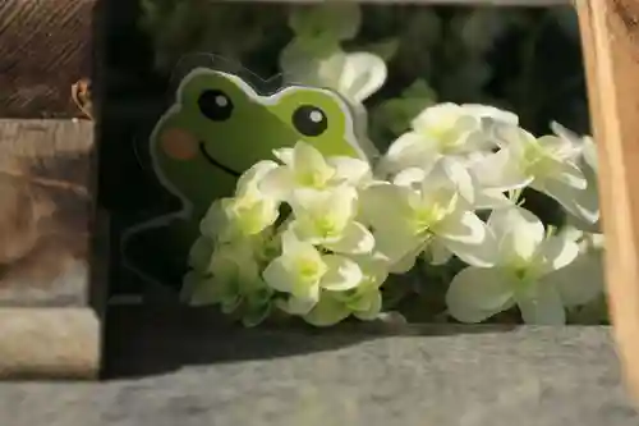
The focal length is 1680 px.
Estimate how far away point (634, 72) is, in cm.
42.4
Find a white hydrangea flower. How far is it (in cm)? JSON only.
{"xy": [519, 274], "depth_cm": 45.2}
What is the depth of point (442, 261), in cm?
45.2
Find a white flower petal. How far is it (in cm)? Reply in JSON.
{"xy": [478, 294], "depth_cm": 45.3}
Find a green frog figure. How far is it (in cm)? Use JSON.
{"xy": [226, 152], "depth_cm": 46.7}
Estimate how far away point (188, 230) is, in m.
0.480
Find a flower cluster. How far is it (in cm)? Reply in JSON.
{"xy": [407, 223], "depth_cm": 44.4}
